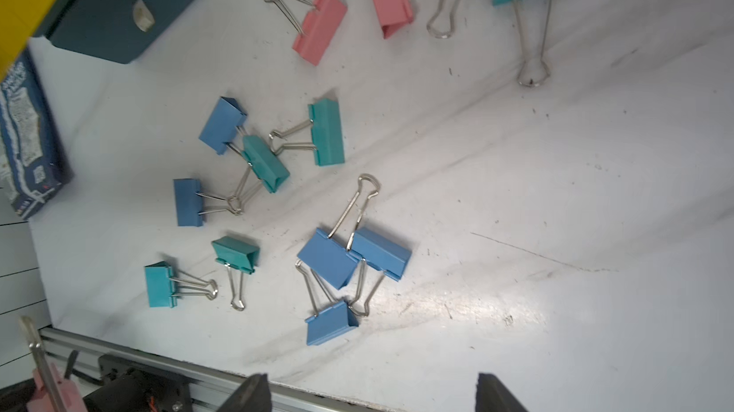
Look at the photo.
1. Can you tell me whether the gripper should move up or down in the image to get away from the blue clip located at x=228, y=116?
down
2. Quick one: is the blue clip located at x=228, y=116 right or left of the gripper in the frame?
left
3. the move from the blue clip located at x=228, y=116 to the pink binder clip located at x=322, y=20 in camera left/right, up/down, forward/back? I need it in mm.
102 right; 56 up; 51 back
